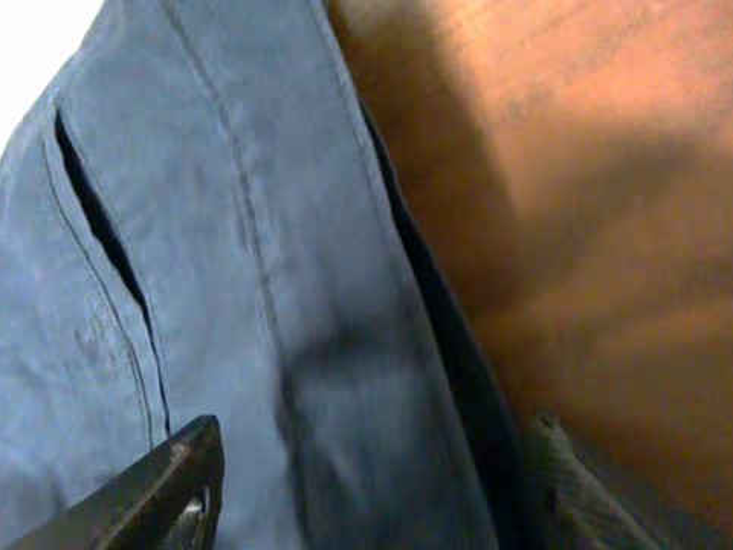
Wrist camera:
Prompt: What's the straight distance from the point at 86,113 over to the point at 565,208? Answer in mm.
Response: ~177 mm

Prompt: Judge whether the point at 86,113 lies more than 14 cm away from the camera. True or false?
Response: true

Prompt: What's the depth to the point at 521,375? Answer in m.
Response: It's roughly 0.10 m from the lens.

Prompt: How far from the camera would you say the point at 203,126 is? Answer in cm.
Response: The depth is 16 cm.

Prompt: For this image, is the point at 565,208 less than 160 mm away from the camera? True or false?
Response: true

